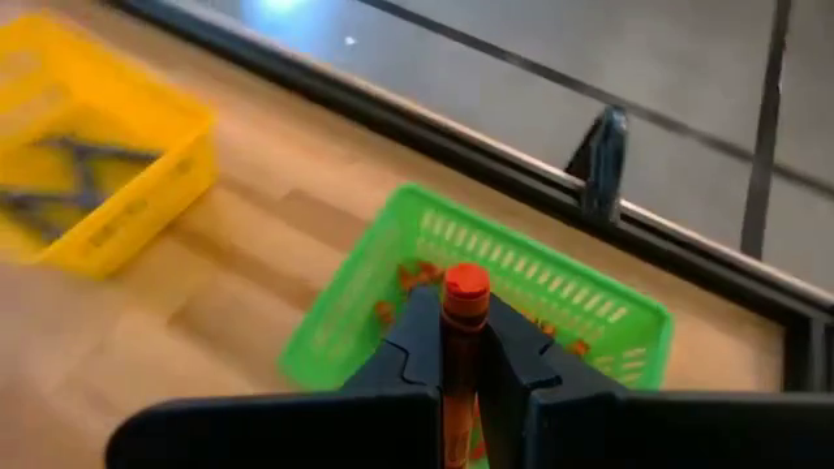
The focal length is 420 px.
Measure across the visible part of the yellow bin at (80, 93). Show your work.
Physical size ≈ 13.5 cm
Opposite edges: (108, 48), (108, 274)
Size in the image = 274 - 48 = 226 px
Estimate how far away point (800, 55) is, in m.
1.762
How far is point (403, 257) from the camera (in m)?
0.257
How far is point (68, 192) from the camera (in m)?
0.265
